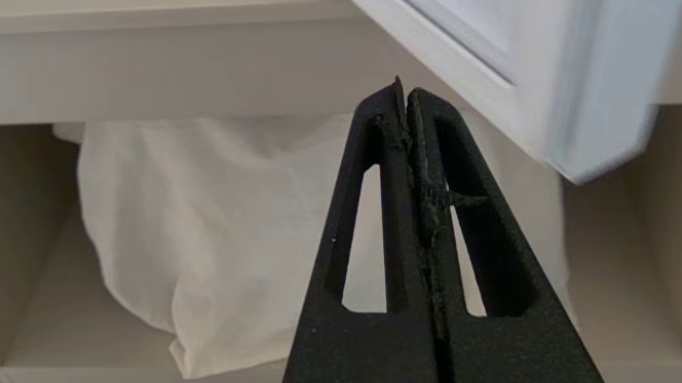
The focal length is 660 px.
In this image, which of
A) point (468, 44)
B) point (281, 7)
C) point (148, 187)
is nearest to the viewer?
point (468, 44)

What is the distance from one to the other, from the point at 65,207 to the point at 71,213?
1.1 centimetres

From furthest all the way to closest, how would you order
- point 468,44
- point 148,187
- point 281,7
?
point 148,187, point 281,7, point 468,44

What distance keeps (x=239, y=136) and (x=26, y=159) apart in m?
0.373

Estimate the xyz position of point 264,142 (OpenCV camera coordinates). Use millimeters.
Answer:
(-76, -50, 661)

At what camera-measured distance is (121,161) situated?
68.0 cm

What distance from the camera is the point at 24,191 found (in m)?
0.865

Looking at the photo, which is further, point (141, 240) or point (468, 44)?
point (141, 240)

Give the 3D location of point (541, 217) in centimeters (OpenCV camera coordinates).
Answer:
(22.1, 2.7, 74.5)

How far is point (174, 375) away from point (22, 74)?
1.488 feet

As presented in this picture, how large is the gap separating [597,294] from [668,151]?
0.193 m

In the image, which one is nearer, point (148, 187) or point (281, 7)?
point (281, 7)

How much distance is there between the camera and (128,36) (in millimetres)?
444

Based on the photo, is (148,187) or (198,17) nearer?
(198,17)

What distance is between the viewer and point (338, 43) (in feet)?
1.454

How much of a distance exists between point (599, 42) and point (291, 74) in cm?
27.9

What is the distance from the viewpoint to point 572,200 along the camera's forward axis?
0.916 metres

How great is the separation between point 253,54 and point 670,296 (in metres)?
0.615

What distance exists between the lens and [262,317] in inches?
31.01

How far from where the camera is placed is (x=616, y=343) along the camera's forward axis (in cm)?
78.8

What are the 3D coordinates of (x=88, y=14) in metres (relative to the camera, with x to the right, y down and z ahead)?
(-0.164, -0.115, 0.431)

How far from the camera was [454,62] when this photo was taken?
30.2 centimetres

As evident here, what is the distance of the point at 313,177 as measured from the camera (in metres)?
0.683
